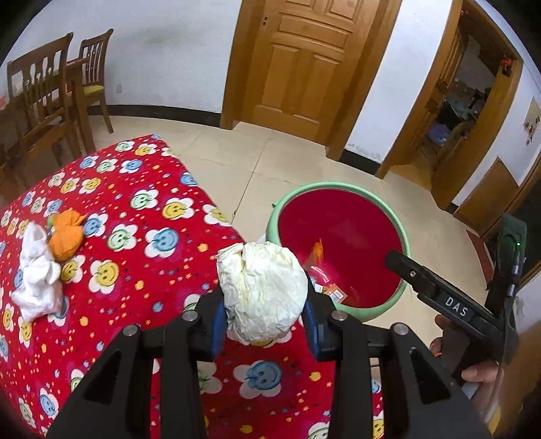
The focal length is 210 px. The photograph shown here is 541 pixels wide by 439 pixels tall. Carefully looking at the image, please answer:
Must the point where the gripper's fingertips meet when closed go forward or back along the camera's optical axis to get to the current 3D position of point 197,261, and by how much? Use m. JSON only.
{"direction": "forward", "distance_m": 0.058}

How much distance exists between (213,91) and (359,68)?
43.72 inches

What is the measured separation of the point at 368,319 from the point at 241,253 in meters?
0.21

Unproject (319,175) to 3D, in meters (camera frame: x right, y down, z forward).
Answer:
(0.345, -0.325, 1.358)

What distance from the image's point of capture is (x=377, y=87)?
1.04 metres

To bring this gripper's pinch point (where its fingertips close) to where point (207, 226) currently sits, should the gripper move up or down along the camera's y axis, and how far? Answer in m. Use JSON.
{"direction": "up", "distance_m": 0.032}

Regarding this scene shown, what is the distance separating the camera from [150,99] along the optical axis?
53.95 inches

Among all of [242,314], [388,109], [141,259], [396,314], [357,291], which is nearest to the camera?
[242,314]

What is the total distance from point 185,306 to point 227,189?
3.202 feet

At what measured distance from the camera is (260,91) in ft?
4.70

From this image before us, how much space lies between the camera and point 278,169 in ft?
4.29

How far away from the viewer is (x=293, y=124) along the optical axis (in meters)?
1.60

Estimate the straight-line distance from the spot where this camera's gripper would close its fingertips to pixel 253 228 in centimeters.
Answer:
82.9

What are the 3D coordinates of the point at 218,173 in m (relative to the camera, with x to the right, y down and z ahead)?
(-0.290, -0.292, 1.162)

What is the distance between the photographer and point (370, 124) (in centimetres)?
125.9

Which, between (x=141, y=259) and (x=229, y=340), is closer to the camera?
(x=229, y=340)

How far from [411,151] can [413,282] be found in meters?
2.40

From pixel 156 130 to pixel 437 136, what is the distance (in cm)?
383.2

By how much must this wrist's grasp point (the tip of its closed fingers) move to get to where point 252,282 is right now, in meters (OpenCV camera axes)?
(-0.007, -0.008, -0.037)

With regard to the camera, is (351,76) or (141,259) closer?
(141,259)

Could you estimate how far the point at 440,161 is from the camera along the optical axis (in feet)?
6.67

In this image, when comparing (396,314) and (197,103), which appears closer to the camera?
(396,314)

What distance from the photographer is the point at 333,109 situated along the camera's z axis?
4.703 feet

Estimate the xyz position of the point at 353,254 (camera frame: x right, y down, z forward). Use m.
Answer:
(0.190, 0.068, 0.435)

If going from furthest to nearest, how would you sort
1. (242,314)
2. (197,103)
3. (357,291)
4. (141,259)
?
(197,103)
(357,291)
(141,259)
(242,314)

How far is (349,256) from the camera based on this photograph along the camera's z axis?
447mm

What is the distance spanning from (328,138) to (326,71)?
1.936 ft
